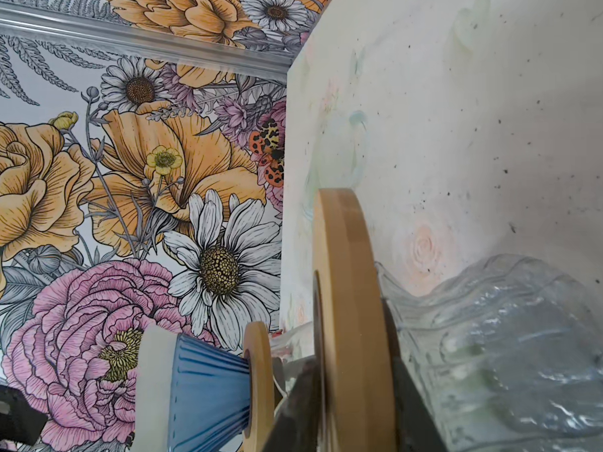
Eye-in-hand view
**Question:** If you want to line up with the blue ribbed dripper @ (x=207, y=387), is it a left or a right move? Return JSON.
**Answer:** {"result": "left"}

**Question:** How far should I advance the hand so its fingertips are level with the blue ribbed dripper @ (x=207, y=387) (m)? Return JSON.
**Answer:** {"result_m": 0.092}

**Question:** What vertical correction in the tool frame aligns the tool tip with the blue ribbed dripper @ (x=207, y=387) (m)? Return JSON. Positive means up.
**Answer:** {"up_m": -0.139}

